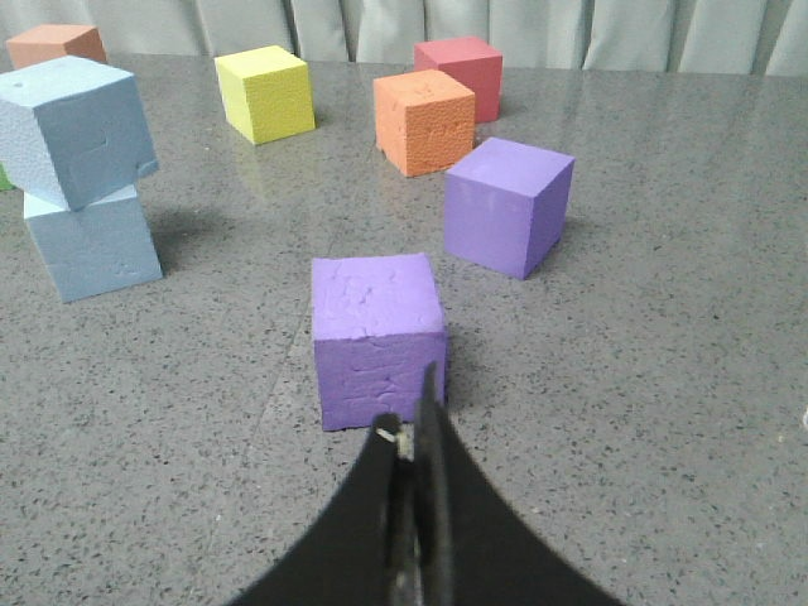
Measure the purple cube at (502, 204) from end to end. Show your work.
Actual size ≈ 8.3 cm
Opposite edges: (488, 266), (518, 142)
Size in the image = √((518 - 488)² + (266 - 142)²) = 128 px
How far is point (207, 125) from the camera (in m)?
0.583
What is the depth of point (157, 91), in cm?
65.2
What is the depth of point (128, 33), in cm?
74.4
